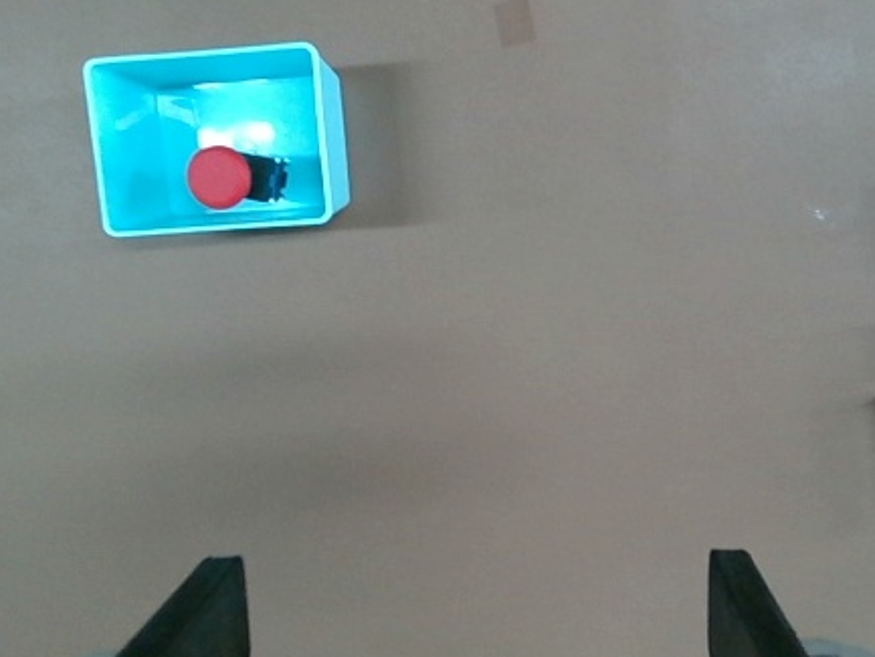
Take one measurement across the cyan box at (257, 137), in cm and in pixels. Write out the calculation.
Physical size ≈ 15.3 cm
Opposite edges: (94, 150), (346, 131)
Apparent size = √((346 - 94)² + (150 - 131)²) = 253 px
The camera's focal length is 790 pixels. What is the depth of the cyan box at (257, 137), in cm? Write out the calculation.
Depth = focal length × physical size / apparent size = 790 × 15.3 / 253 = 47.8 cm
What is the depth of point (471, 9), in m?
0.528
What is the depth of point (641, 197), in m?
0.540
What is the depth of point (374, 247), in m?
0.550
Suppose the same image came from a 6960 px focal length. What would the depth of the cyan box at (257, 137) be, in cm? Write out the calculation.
Depth = focal length × physical size / apparent size = 6960 × 15.3 / 253 = 420.9 cm
